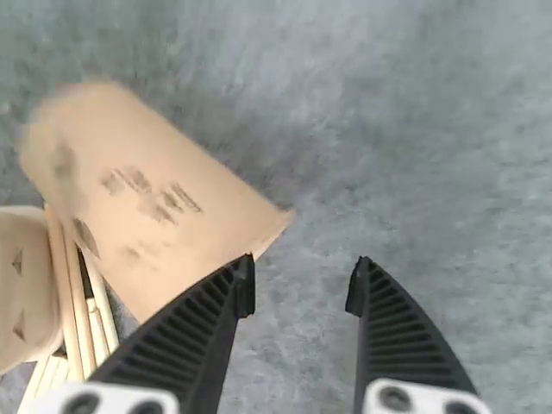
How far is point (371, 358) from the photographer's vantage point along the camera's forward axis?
0.285 ft

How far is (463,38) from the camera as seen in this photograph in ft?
0.616

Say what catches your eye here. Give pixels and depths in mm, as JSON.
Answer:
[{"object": "tipped cup", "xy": [155, 216], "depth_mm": 145}]

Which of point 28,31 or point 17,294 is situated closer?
point 17,294

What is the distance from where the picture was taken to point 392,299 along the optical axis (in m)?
0.109

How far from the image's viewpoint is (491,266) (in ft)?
0.638

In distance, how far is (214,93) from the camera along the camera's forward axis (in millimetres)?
187

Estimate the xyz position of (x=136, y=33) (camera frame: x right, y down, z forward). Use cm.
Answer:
(-7.0, -8.3, 18.5)

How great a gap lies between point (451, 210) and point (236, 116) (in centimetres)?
11.5

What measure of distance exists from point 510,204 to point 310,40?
0.415 ft

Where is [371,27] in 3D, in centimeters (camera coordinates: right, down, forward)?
(4.1, -8.6, 18.7)

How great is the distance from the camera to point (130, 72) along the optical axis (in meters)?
0.186

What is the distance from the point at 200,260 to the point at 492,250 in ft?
0.470

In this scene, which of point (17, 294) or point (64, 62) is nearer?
point (17, 294)

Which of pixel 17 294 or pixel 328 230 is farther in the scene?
pixel 328 230

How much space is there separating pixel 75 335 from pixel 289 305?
104 millimetres

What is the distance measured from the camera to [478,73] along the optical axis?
7.44 inches

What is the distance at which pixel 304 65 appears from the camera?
0.187m
